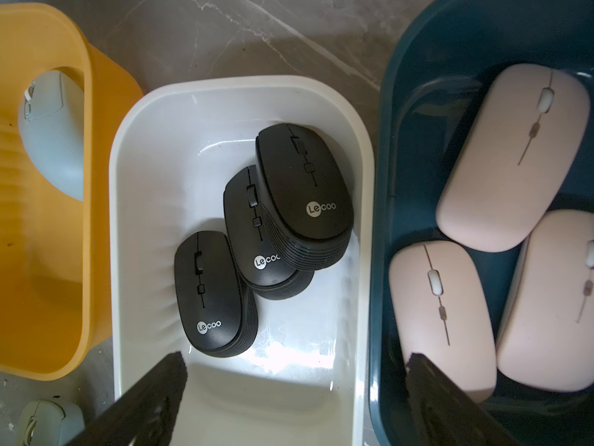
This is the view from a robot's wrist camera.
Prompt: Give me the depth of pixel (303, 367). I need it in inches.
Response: Depth: 8.3 in.

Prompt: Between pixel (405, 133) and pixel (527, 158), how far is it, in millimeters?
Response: Somewhere around 70 mm.

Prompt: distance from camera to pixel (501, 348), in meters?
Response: 0.171 m or so.

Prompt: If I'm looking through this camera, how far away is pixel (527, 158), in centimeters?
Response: Pixel (527, 158) sits about 15.4 cm away.

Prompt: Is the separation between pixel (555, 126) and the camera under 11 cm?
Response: No.

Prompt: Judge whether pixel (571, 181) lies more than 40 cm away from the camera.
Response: No.

